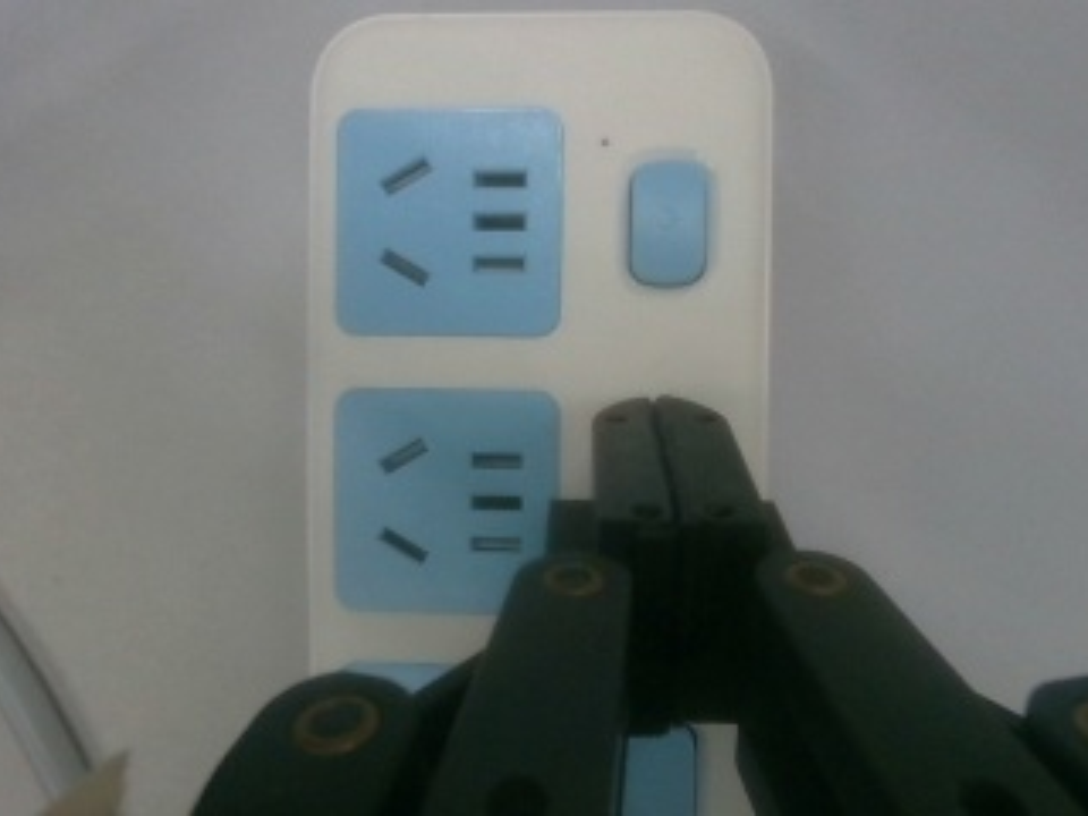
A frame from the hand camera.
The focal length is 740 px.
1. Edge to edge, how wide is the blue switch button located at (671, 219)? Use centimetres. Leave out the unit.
1.1
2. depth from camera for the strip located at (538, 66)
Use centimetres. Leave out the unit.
11.0
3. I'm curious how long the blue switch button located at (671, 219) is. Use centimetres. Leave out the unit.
1.9
